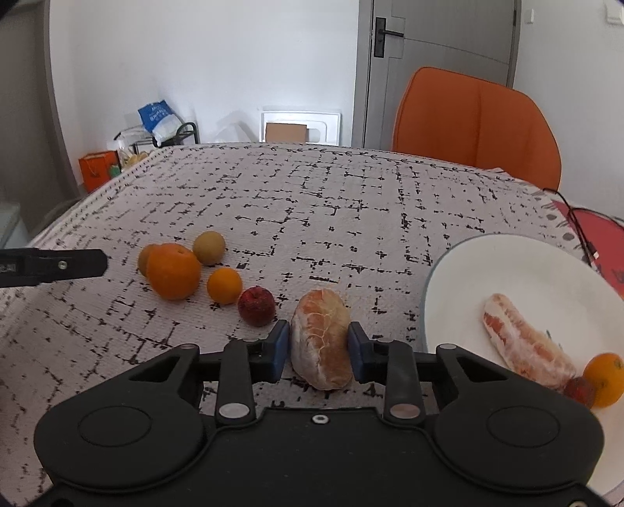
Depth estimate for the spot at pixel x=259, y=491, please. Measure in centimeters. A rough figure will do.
4 cm
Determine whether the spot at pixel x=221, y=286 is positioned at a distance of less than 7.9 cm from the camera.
No
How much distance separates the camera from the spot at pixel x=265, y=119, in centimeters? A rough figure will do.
156 cm
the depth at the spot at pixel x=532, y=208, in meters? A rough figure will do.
0.31 m
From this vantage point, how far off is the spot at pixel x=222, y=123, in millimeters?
1627 mm
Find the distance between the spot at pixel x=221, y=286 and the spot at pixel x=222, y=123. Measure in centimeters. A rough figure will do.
177 cm
